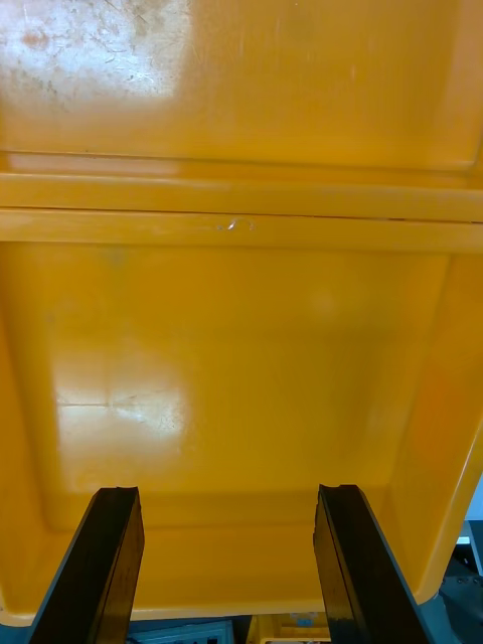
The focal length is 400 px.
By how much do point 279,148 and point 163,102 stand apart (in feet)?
0.230

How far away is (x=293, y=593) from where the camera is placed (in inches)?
12.10

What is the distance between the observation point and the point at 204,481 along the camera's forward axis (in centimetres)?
32.9

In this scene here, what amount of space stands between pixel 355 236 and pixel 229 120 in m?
0.101

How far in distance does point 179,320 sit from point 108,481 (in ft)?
0.521

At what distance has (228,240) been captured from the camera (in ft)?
0.609

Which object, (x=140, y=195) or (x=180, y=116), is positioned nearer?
(x=140, y=195)

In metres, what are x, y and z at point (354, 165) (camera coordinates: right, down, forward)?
(0.074, -0.089, 0.238)

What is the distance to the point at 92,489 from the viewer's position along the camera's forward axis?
0.327 meters

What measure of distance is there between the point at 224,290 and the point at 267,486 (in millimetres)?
183

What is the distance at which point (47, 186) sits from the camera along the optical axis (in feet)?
0.559

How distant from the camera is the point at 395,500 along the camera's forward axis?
339 mm

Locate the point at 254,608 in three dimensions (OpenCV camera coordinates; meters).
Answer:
(0.017, 0.227, 0.300)

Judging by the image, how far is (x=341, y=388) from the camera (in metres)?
0.301

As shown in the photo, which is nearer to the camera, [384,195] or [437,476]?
[384,195]

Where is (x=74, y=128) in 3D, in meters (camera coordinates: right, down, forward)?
(-0.088, -0.103, 0.220)

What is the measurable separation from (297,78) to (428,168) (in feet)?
0.318

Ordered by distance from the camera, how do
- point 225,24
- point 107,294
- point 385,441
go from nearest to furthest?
point 225,24, point 107,294, point 385,441

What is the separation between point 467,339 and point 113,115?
0.255m

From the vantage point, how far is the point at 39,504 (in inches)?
12.80

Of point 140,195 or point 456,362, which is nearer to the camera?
point 140,195

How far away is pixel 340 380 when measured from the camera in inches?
11.74

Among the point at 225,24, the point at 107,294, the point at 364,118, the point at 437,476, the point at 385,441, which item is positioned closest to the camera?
the point at 225,24
